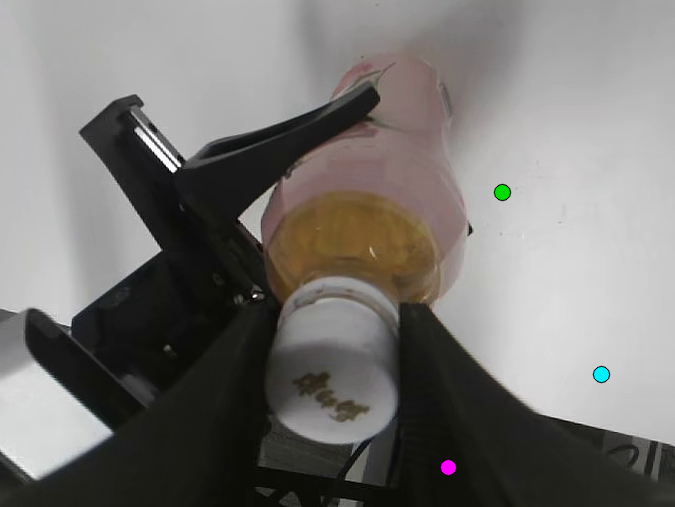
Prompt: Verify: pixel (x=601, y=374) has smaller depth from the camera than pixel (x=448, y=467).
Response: no

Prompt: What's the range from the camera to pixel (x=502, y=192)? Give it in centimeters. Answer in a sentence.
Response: The depth is 29.9 cm.

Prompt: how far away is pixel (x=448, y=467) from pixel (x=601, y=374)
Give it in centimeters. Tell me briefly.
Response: About 28.3 cm, straight-line.

